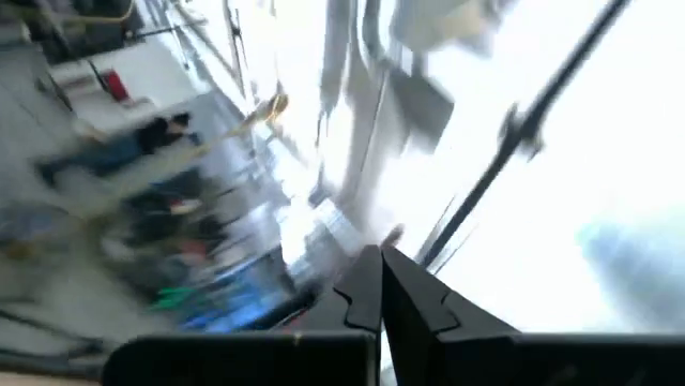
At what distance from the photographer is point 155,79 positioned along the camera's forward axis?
445.8 cm

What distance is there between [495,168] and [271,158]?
372.1cm

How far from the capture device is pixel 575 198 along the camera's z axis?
150.9 cm

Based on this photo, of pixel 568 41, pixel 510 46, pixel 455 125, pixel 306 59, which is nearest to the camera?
pixel 568 41

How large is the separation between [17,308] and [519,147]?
3.022m

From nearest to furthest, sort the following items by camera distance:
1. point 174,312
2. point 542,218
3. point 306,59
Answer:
point 542,218 < point 306,59 < point 174,312

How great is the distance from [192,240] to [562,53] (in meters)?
4.256

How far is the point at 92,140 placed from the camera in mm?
4116

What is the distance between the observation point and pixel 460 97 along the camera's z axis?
1.761 metres

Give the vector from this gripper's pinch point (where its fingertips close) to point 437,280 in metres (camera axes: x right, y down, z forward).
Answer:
(0.011, 0.000, -0.030)

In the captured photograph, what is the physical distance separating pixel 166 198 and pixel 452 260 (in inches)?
142.50

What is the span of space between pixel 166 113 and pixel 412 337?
5082 mm

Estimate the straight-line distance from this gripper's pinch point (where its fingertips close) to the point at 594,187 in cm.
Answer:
167.2

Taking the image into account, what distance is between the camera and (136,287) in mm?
4063

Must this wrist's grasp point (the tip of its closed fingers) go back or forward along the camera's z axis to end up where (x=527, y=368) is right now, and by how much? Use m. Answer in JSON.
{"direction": "back", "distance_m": 0.073}

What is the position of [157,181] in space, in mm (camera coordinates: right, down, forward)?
(-2349, -184, 4322)

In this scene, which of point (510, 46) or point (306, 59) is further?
point (306, 59)

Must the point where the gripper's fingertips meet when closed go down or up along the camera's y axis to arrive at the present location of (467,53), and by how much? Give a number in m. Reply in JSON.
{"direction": "up", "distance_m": 0.685}

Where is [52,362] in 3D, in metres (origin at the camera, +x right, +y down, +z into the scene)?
(-0.446, 0.254, 0.524)

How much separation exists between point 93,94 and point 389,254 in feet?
17.282

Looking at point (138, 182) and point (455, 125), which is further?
point (138, 182)

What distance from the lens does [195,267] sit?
14.163ft

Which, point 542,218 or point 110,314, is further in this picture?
point 110,314

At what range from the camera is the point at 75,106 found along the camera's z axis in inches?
161.53

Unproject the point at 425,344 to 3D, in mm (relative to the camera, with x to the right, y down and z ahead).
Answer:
(15, 27, 64)

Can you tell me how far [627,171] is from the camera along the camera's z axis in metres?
1.310

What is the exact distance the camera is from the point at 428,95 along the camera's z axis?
1962 mm
